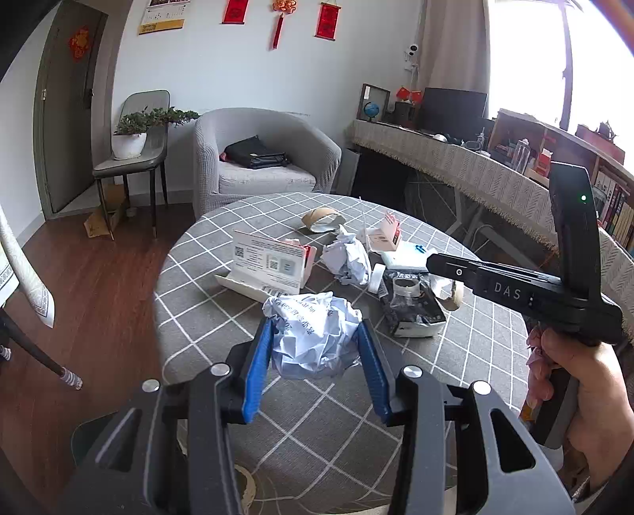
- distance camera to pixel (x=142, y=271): 912mm
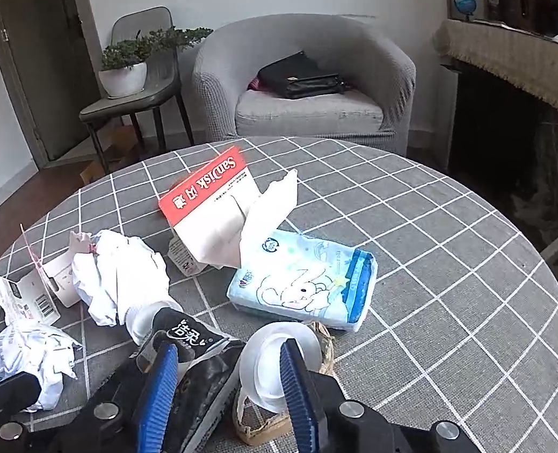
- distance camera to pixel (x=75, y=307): 189mm
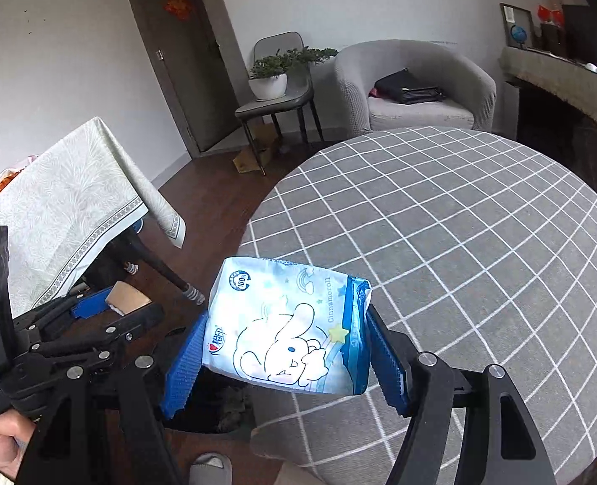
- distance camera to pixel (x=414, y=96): 959mm
